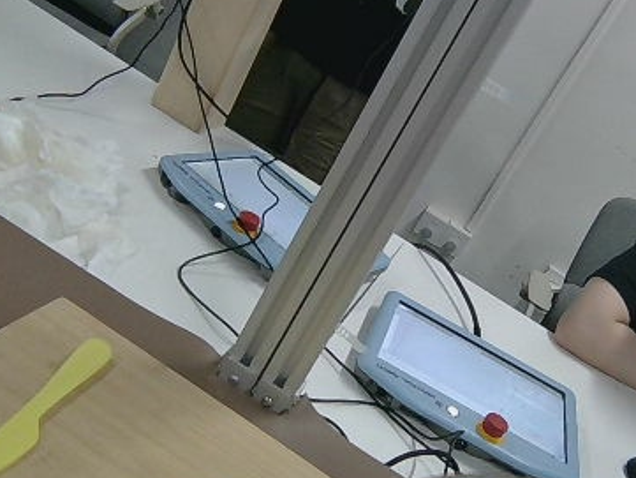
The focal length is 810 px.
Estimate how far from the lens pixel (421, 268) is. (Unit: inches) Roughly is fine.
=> ~51 inches
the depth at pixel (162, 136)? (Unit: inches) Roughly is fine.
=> ~50 inches
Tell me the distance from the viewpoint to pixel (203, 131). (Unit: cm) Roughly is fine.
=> ~135 centimetres
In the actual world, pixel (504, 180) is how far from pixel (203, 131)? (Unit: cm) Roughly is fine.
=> ~140 centimetres
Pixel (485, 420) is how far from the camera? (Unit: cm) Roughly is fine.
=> ~92 centimetres
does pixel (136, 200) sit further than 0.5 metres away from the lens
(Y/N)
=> Y
